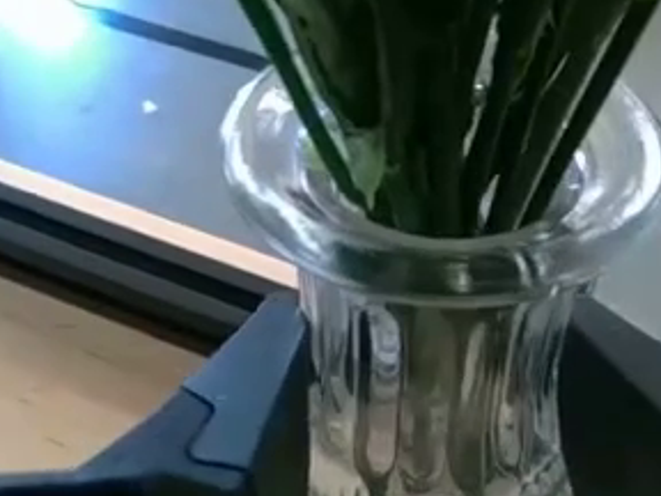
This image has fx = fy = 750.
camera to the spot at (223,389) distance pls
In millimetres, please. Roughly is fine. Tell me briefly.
Somewhere near 78 mm.
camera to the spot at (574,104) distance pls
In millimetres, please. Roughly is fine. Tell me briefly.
Somewhere near 75 mm.
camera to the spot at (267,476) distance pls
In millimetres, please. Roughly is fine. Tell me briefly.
Somewhere near 67 mm.
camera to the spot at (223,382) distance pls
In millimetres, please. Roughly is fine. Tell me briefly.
Somewhere near 80 mm.
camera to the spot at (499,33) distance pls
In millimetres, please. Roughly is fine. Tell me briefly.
Somewhere near 71 mm.
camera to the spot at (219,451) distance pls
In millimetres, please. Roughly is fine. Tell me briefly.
Somewhere near 66 mm.
